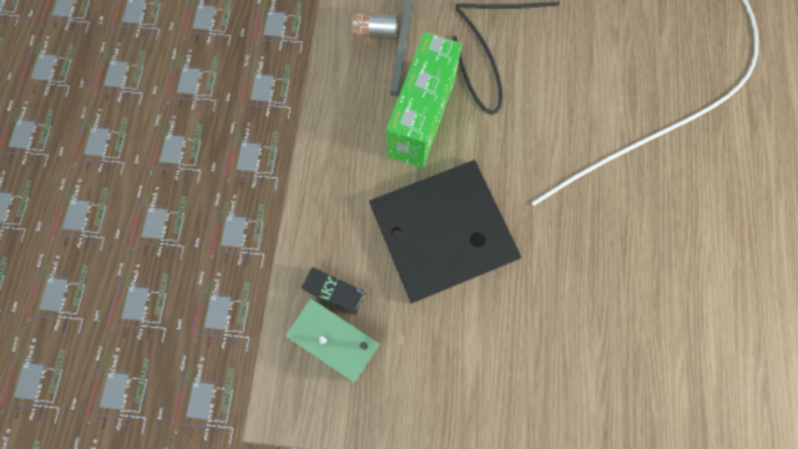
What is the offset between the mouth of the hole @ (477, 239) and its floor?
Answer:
Approx. 1 cm.
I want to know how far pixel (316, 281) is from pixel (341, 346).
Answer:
Approx. 8 cm.
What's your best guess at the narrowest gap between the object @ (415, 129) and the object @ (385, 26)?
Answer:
Approx. 6 cm.
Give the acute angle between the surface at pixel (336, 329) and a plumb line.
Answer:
Approx. 90 degrees.
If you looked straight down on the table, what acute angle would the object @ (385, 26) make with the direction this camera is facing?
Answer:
Approx. 86 degrees.
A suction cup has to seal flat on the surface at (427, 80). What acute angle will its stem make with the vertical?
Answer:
Approx. 0 degrees.
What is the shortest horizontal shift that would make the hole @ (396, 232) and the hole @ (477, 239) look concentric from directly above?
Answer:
Approx. 10 cm.
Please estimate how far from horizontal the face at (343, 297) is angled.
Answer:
Approx. 1 degree.
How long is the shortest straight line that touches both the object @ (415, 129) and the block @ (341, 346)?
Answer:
Approx. 21 cm.
